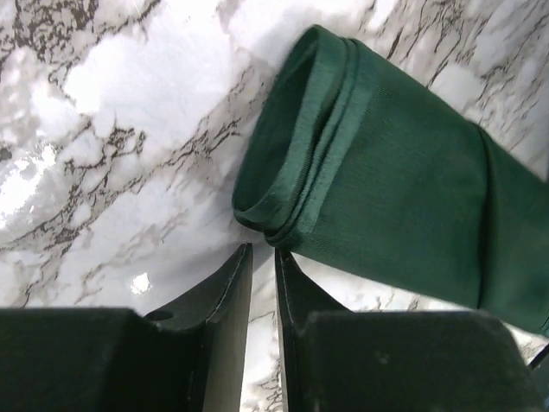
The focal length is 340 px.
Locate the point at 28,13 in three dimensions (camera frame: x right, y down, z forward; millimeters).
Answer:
(-73, -57, 101)

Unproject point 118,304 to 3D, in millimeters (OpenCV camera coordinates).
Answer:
(-65, 41, 140)

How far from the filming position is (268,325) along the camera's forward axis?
0.562 ft

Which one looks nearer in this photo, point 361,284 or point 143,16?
point 143,16

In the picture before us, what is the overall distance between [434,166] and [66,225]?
15.6 cm

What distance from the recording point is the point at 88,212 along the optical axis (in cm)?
12.4

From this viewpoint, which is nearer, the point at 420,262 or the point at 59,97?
the point at 59,97

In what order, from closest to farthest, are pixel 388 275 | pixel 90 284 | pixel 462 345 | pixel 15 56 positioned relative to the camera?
pixel 462 345 < pixel 15 56 < pixel 90 284 < pixel 388 275

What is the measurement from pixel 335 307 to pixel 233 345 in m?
0.029

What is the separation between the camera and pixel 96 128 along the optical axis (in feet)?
0.382

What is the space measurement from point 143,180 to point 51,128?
3.3cm

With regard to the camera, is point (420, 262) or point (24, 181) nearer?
point (24, 181)

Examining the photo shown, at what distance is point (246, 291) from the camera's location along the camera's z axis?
12.2 cm

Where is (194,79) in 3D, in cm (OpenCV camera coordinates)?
(-2.9, -4.5, 12.2)

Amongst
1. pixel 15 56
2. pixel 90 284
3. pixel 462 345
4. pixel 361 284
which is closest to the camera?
pixel 462 345

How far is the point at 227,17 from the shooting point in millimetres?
119

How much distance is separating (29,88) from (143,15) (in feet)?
0.140

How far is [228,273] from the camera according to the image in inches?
4.17

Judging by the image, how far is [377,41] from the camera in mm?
141

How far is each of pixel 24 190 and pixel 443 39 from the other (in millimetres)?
181

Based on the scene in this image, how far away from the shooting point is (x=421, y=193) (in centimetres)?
15.8

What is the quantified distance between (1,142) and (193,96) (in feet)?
0.207

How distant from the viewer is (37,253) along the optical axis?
0.403 ft
